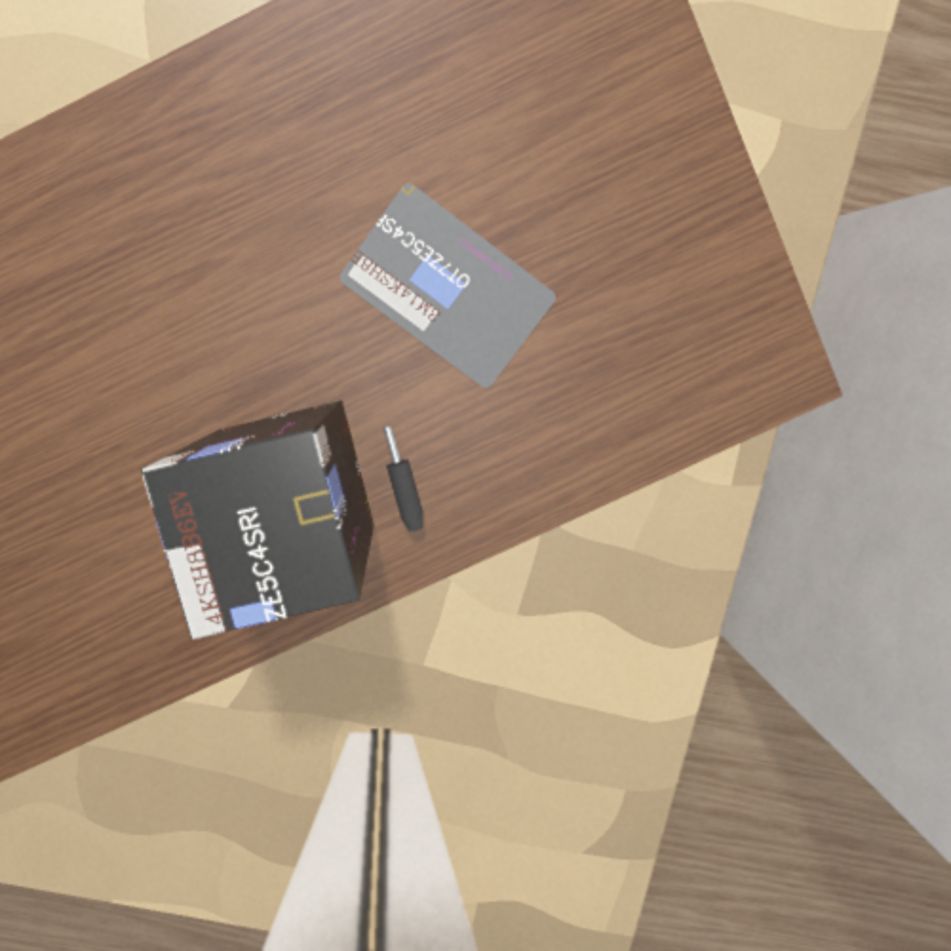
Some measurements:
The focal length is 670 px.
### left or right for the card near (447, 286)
Right.

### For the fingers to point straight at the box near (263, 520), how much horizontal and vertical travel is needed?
Left by 1.7 inches, then up by 0.0 inches.

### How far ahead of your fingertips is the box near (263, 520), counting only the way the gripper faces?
5.0 inches.

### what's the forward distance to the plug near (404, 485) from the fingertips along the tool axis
8.1 inches.

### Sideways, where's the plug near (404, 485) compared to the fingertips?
Right by 0.2 inches.

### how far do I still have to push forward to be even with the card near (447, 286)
8.5 inches.

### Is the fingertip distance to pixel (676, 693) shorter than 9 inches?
No.

